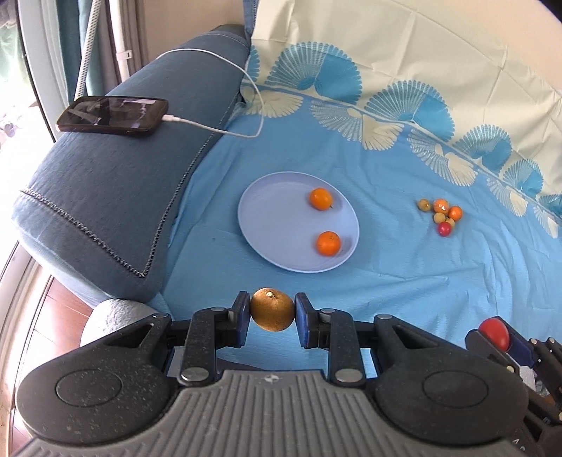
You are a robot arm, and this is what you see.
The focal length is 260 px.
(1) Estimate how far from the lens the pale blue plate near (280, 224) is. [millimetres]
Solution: Its depth is about 406 mm.
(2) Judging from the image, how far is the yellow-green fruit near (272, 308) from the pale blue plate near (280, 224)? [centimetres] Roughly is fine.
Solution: roughly 28 cm
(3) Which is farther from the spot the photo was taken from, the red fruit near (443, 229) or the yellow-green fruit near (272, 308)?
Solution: Looks like the red fruit.
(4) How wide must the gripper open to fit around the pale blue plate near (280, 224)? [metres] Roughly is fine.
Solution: 0.19 m
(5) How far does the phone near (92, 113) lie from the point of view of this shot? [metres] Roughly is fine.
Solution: 0.26 m.
